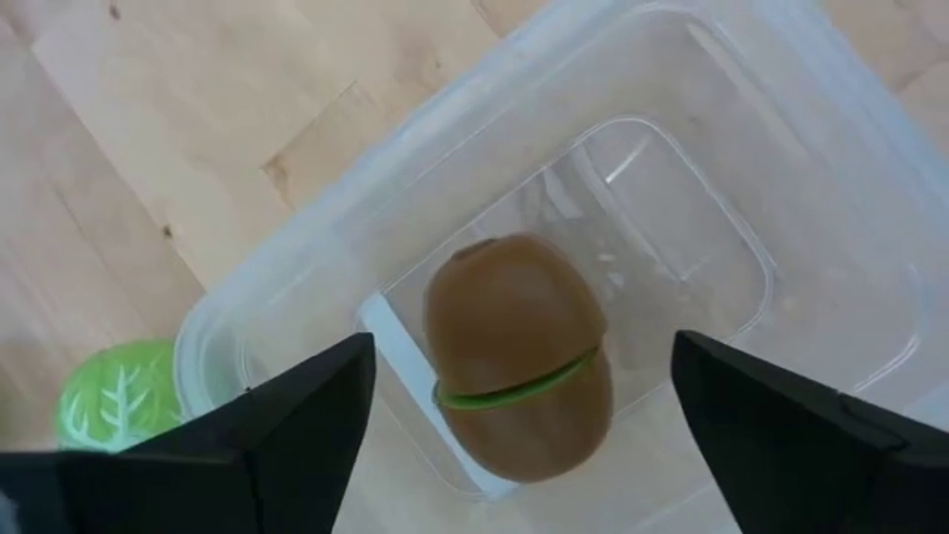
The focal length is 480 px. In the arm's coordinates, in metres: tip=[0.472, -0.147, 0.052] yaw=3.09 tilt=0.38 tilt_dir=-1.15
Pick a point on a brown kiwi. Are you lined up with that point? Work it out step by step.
Brown kiwi: pixel (518, 356)
Where the gripper would land: (525, 349)
Offset right in the picture ≈ -0.001 m
Offset up in the picture ≈ -0.001 m
Picture right, in the arm's axes = (cos(yaw), sin(yaw)) = (cos(3.09), sin(3.09)) = (-0.999, 0.052)
Picture up, in the arm's axes = (-sin(yaw), cos(yaw)) = (-0.052, -0.999)
Move = offset right × picture right + offset up × picture up = -0.001 × (-0.999, 0.052) + (-0.001) × (-0.052, -0.999) = (0.001, 0.001) m
New position = tip + move = (0.472, -0.147) + (0.001, 0.001) = (0.473, -0.146) m
Length of the move = √(0.001² + 0.001²) = 0.001 m
Lined up (within 0.02 m)? 0.001 < 0.02, so yes
